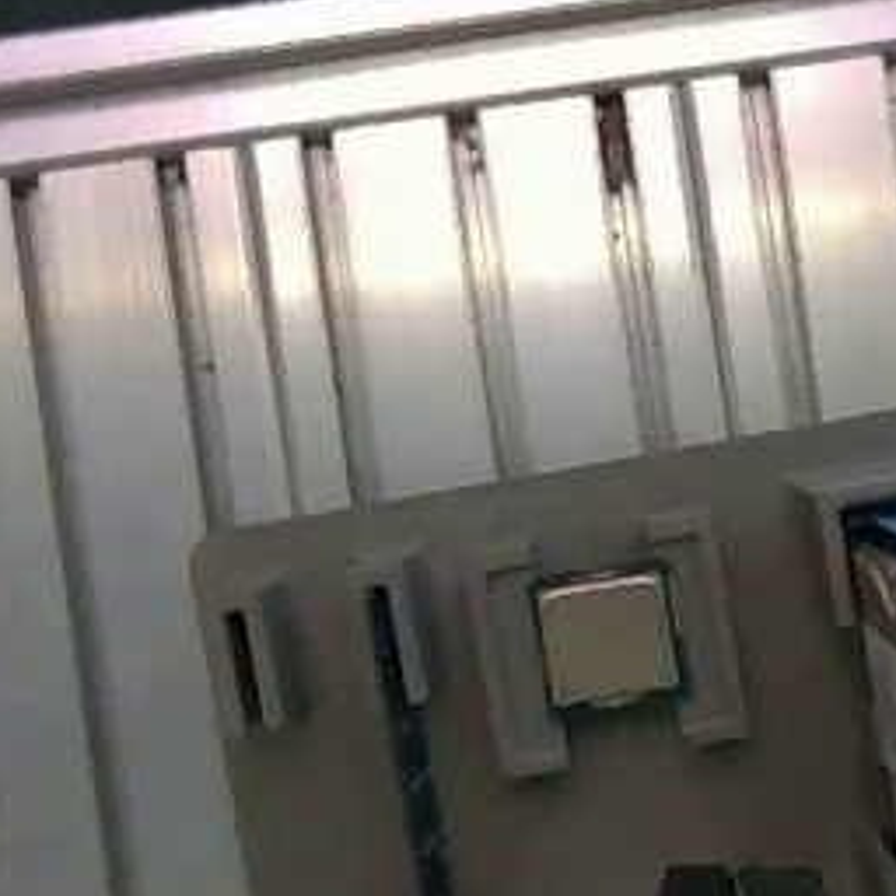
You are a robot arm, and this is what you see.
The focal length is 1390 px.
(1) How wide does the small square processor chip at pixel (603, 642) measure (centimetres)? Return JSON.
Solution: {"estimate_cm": 3.2}
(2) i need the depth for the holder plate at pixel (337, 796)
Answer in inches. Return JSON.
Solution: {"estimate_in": 14.3}
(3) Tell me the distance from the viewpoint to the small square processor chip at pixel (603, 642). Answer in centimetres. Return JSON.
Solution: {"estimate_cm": 35.3}
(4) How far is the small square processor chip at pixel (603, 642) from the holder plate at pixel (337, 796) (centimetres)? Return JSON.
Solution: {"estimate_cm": 8.3}
